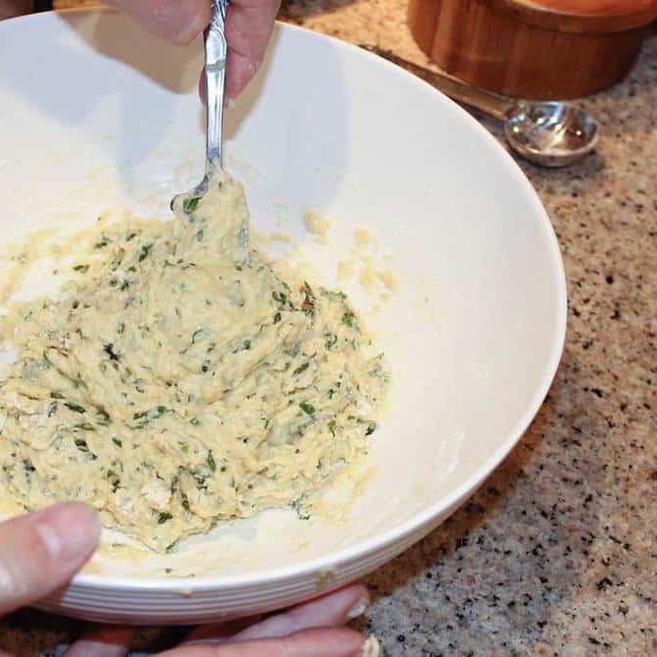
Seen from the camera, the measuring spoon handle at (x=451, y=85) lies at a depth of 606 millimetres.
